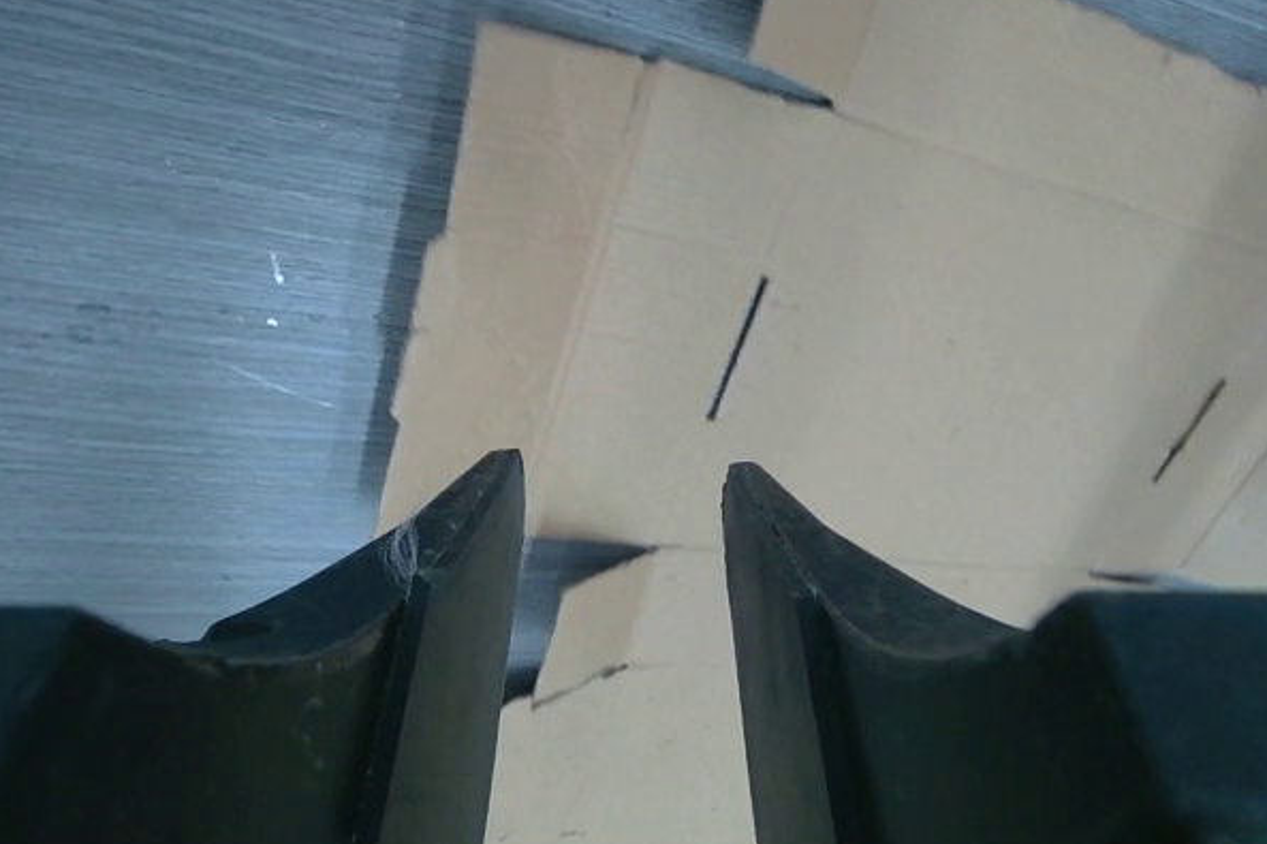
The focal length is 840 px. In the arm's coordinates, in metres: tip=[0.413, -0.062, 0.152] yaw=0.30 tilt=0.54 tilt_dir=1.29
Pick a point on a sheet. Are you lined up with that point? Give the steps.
Sheet: pixel (968, 278)
Going straight down, the gripper lands at: (487, 246)
Offset right in the image: about 0.188 m
Offset up in the image: about -0.028 m
Image right, in the arm's axes = (cos(yaw), sin(yaw)) = (cos(0.30), sin(0.30)) = (0.955, 0.296)
Image up, in the arm's axes = (-sin(yaw), cos(yaw)) = (-0.296, 0.955)
Move = offset right * image right + offset up * image up = 0.188 * (0.955, 0.296) + (-0.028) * (-0.296, 0.955) = (0.188, 0.029) m
New position = tip + move = (0.413, -0.062) + (0.188, 0.029) = (0.601, -0.033) m
Length of the move = sqrt(0.188^2 + 0.029^2) = 0.190 m
Lined up (within 0.02 m)? 0.190 >= 0.02, so no
